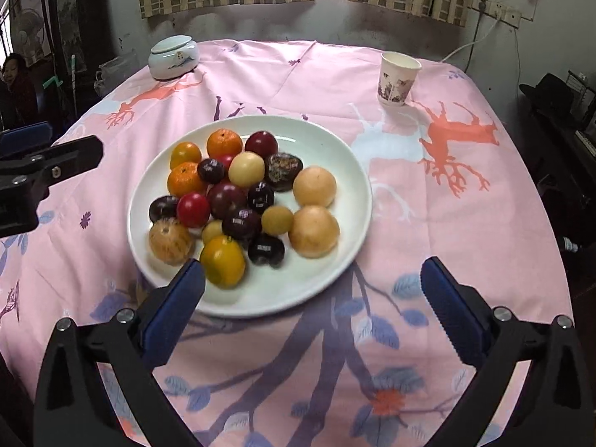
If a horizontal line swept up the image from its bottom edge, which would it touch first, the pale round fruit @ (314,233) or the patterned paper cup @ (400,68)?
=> the pale round fruit
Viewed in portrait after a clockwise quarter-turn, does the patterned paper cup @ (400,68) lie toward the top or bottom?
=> bottom
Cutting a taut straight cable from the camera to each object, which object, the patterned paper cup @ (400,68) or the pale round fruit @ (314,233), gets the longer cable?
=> the patterned paper cup
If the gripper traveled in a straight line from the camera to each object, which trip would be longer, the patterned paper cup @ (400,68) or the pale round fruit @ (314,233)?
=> the patterned paper cup
